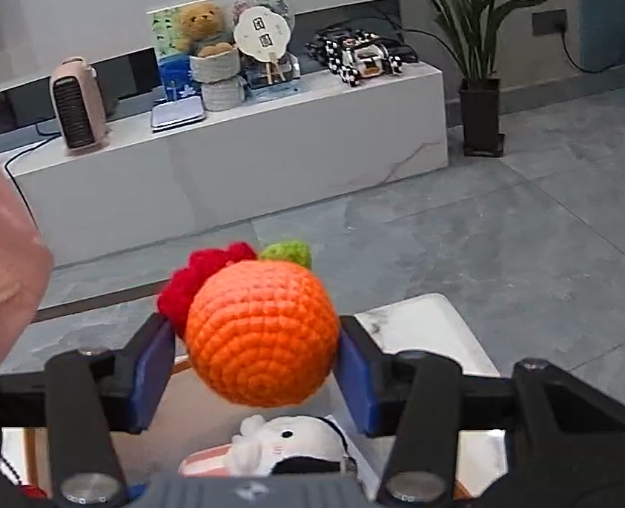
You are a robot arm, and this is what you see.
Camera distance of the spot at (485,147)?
Roughly 1.666 m from the viewpoint.
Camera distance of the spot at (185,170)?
Roughly 1.439 m from the viewpoint.
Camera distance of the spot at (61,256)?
Roughly 1.463 m from the viewpoint.
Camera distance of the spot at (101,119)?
Roughly 1.385 m from the viewpoint.
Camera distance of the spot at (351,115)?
Roughly 1.485 m from the viewpoint.
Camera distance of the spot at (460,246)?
Roughly 1.311 m from the viewpoint.
